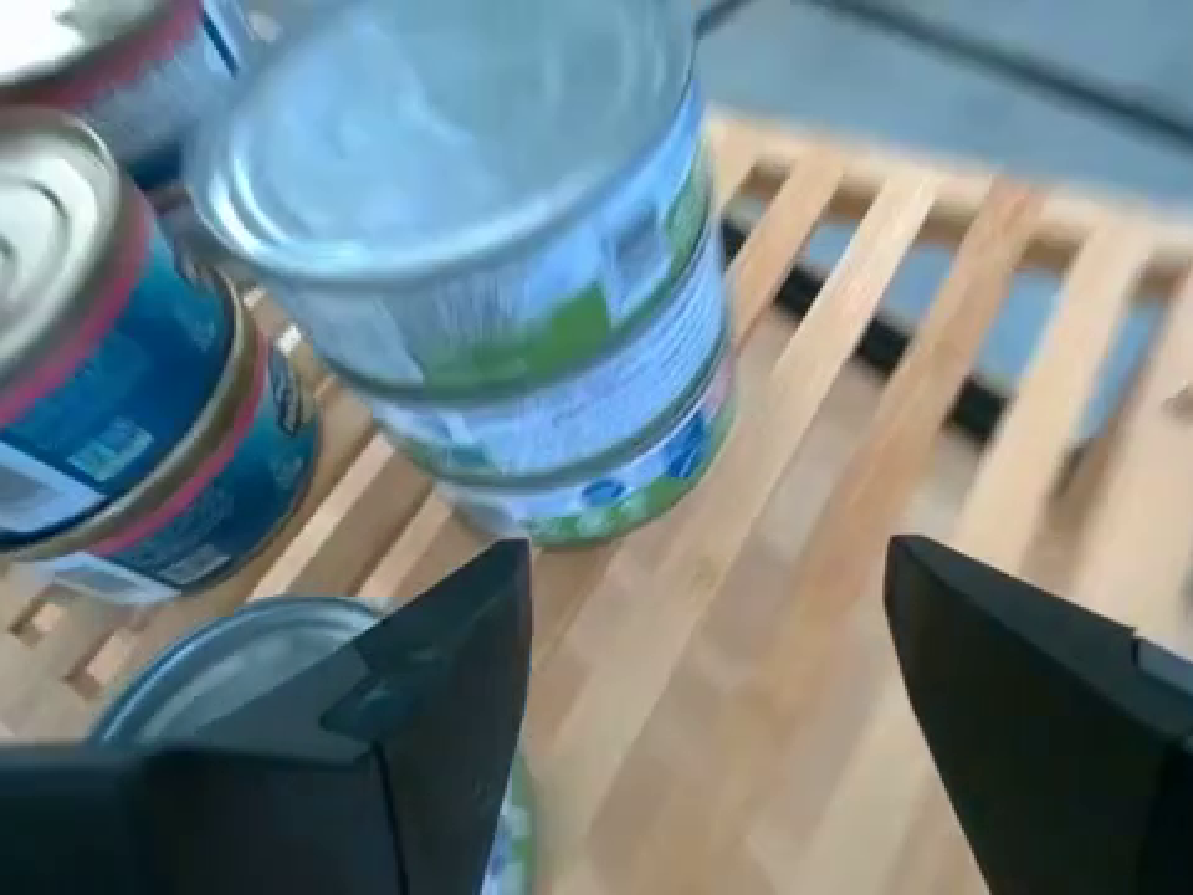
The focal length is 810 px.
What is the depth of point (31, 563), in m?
0.170
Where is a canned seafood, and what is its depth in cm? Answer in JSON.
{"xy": [31, 346], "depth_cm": 13.9}
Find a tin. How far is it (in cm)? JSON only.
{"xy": [523, 436], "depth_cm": 14.7}
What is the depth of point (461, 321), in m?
0.122
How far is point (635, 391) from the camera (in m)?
0.148
